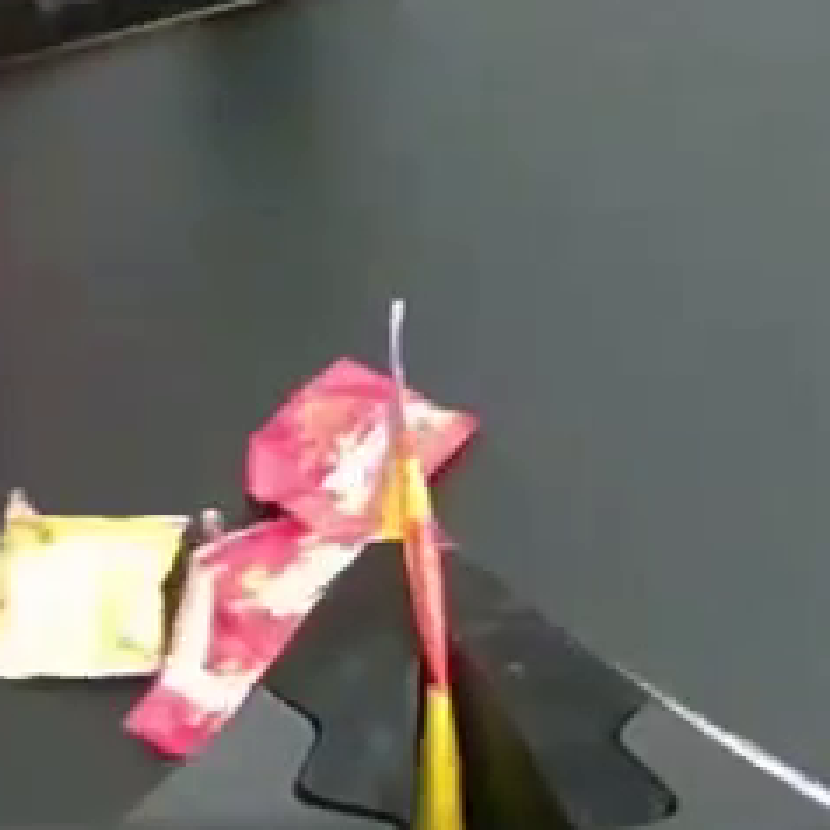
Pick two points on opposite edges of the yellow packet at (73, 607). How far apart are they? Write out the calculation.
Actual span ≈ 6.1 cm
Opposite edges: (63, 676), (87, 517)
Span in the image = √((87 − 63)² + (676 − 517)²) = 161 px
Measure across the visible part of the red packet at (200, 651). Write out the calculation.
Actual span ≈ 9.2 cm
Opposite edges: (138, 733), (295, 527)
Span in the image = √((295 − 138)² + (733 − 527)²) = 259 px
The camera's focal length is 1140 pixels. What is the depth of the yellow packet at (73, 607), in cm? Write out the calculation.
Distance = focal length × actual span / span in the image = 1140 × 6.1 / 161 = 43.2 cm
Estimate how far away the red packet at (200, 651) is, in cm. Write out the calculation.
Distance = focal length × actual span / span in the image = 1140 × 9.2 / 259 = 40.5 cm
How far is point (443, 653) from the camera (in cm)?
8.5
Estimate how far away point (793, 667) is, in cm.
37.1
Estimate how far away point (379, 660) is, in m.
0.08
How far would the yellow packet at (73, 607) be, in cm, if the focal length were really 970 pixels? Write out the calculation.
Distance = focal length × actual span / span in the image = 970 × 6.1 / 161 = 36.8 cm
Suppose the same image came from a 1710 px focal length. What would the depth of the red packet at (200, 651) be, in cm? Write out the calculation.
Distance = focal length × actual span / span in the image = 1710 × 9.2 / 259 = 60.7 cm
